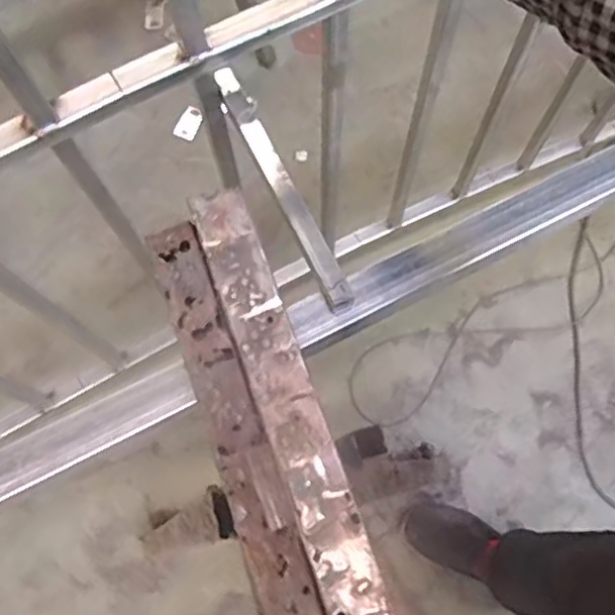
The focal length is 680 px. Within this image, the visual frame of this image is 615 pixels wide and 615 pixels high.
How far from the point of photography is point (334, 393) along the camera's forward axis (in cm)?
124.2

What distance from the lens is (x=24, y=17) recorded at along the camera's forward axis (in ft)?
4.789

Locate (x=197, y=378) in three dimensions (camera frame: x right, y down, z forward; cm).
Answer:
(-8.5, 5.5, 52.4)

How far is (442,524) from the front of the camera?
117.7 centimetres

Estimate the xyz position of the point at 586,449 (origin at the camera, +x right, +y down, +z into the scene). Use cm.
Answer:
(51.0, 26.1, 123.2)

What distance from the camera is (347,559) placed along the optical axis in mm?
472

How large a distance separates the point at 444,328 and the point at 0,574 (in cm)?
91.9

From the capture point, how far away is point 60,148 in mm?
602

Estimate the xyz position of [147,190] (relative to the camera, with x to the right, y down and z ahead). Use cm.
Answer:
(-34.6, -25.4, 146.9)

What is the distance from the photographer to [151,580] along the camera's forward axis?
118.0 cm

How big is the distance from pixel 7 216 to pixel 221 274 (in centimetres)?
99.8

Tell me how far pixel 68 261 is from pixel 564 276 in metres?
1.004

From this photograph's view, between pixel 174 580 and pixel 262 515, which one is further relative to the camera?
pixel 174 580

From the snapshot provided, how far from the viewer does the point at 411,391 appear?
126.7 centimetres

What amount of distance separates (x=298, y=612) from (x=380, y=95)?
1.174 metres

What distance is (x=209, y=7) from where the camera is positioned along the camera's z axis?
1.343m

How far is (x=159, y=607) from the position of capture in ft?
3.834

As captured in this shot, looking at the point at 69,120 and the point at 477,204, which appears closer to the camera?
the point at 69,120

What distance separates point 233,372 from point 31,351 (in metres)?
0.809

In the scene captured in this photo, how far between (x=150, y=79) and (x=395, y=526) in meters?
0.893

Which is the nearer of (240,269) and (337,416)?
(240,269)

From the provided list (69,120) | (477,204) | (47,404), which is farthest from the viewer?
(477,204)

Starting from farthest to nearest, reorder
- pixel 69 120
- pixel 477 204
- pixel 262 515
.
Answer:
1. pixel 477 204
2. pixel 69 120
3. pixel 262 515
